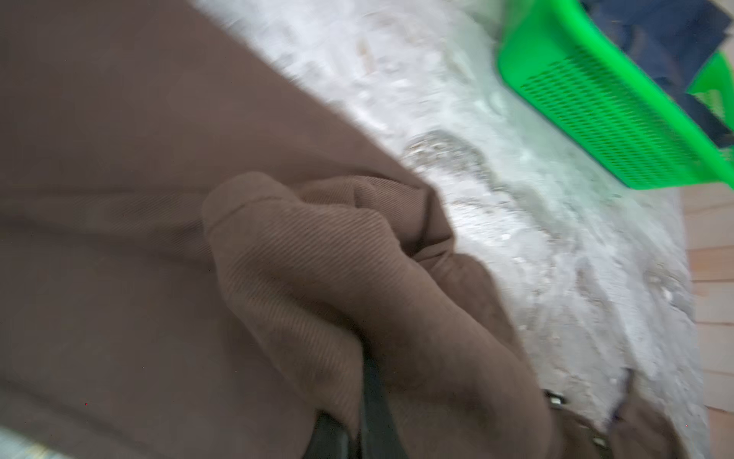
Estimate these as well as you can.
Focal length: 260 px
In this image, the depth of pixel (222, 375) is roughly 6in.
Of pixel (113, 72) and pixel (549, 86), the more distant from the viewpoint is pixel (549, 86).
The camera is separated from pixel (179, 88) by 7in.
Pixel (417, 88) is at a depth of 11in.
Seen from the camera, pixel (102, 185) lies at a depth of 6in.
